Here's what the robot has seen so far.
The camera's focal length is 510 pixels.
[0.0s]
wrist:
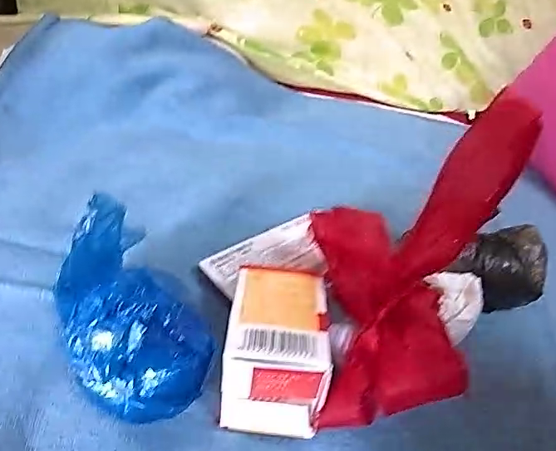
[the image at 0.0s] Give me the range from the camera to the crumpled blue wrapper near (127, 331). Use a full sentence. From where the picture was taken, the crumpled blue wrapper near (127, 331) is about 198mm away.
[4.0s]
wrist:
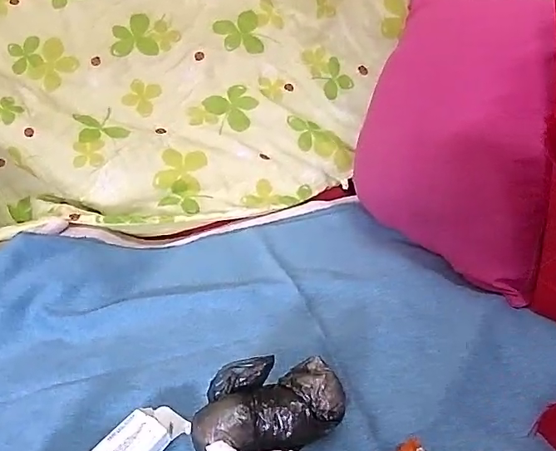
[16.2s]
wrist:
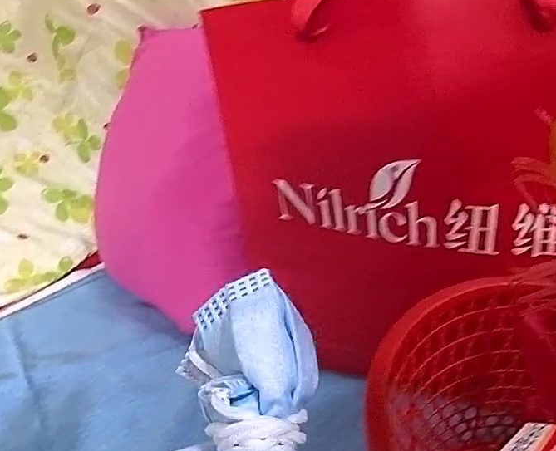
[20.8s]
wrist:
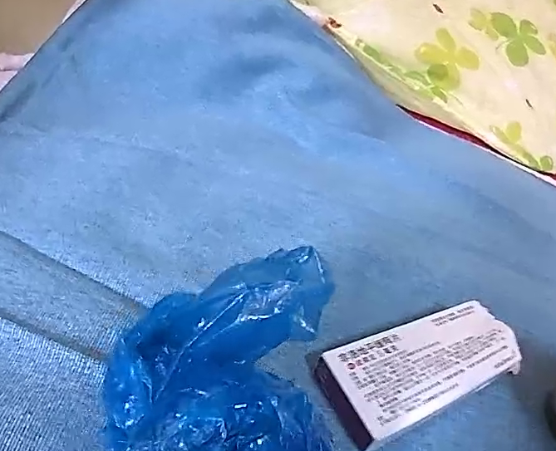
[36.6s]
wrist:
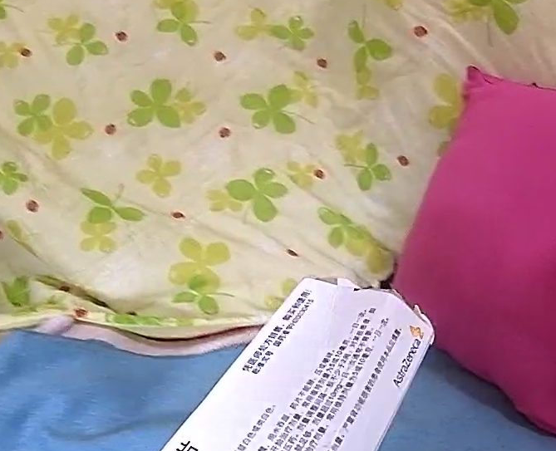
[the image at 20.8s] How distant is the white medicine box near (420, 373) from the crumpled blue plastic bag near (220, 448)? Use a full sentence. Between the crumpled blue plastic bag near (220, 448) and the white medicine box near (420, 373), the distance is 134mm.
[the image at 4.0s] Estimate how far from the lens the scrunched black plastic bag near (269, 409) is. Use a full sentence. The scrunched black plastic bag near (269, 409) lies at roughly 345mm from the camera.
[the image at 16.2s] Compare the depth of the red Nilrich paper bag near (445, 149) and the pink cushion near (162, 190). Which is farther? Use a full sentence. Of the red Nilrich paper bag near (445, 149) and the pink cushion near (162, 190), the one farther from the camera is the pink cushion.
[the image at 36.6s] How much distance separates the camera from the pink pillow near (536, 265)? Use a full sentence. The pink pillow near (536, 265) lies at roughly 448mm from the camera.
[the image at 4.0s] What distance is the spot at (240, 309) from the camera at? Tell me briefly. The spot at (240, 309) is at a depth of 558mm.
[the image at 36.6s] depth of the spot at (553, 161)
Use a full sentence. The estimated depth of the spot at (553, 161) from the camera is 478mm.
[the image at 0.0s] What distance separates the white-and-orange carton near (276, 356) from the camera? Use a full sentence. The camera sees the white-and-orange carton near (276, 356) at a depth of 214mm.
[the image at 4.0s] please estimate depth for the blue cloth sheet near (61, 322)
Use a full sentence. From where the picture was taken, the blue cloth sheet near (61, 322) is about 583mm away.
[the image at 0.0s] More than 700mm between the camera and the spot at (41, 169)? no
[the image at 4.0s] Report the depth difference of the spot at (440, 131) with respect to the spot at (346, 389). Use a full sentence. The difference in camera distance, the spot at (440, 131) minus the spot at (346, 389), is 139mm.
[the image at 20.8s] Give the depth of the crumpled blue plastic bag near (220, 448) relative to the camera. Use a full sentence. Along the camera's viewing axis, the crumpled blue plastic bag near (220, 448) is 108mm out.
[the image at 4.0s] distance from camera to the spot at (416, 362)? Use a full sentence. The z-distance from the camera to the spot at (416, 362) is 434mm.
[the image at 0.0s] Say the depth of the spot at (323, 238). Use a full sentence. In camera coordinates, the spot at (323, 238) has a depth of 282mm.
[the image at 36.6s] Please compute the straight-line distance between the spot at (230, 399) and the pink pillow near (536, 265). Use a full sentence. In the real scene, the spot at (230, 399) and the pink pillow near (536, 265) are separated by 424mm, point to point.
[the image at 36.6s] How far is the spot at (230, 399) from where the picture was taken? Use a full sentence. Along the camera's viewing axis, the spot at (230, 399) is 114mm out.
